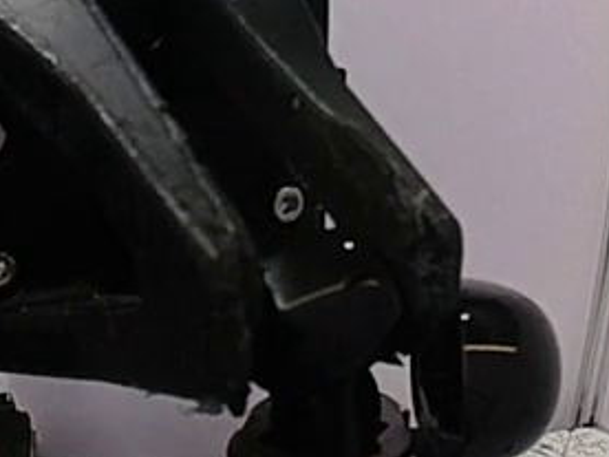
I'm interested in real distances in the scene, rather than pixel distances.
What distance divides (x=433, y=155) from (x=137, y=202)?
81.6 centimetres

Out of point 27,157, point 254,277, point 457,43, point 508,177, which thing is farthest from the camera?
point 508,177

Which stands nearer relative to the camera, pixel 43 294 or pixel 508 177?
pixel 43 294

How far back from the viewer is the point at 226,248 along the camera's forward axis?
6.5 cm

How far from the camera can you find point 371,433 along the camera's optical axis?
0.08 m

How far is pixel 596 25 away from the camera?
0.91m

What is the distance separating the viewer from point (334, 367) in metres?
0.07

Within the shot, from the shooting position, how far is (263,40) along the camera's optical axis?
9.8 cm

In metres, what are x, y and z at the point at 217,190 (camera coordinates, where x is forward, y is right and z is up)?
(0.071, -0.008, 0.004)

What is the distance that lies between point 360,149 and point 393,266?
1.4 centimetres

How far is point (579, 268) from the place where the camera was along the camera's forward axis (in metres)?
0.97

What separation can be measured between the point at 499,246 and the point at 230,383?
0.89 m

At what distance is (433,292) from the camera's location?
75 millimetres

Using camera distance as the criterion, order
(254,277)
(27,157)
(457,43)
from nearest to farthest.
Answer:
(254,277)
(27,157)
(457,43)

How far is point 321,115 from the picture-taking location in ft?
0.28

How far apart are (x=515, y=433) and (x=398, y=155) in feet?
0.12

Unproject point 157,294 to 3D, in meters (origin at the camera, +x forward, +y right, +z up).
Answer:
(0.072, -0.014, -0.007)

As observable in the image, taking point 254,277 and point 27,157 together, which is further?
point 27,157

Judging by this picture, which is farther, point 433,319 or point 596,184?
point 596,184

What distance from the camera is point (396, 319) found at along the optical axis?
0.07 meters

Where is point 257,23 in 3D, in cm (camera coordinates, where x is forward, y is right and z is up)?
(10.3, -0.7, 2.9)

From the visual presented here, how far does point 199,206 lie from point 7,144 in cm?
5.1

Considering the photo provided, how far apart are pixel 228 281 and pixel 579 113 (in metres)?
0.94
